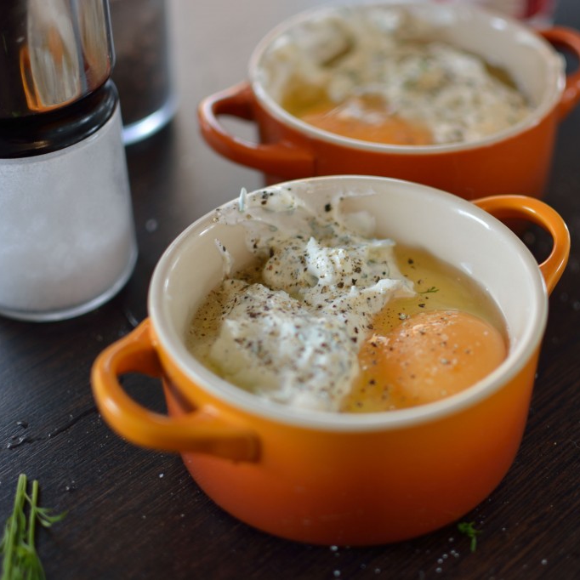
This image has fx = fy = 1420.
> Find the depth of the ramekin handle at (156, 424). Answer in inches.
The distance from the camera to the ramekin handle at (156, 424) is 13.3 inches.
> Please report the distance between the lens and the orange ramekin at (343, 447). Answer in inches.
Measured from the camera, the orange ramekin at (343, 447) is 13.3 inches away.
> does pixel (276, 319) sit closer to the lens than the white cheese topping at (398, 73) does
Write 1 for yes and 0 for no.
1
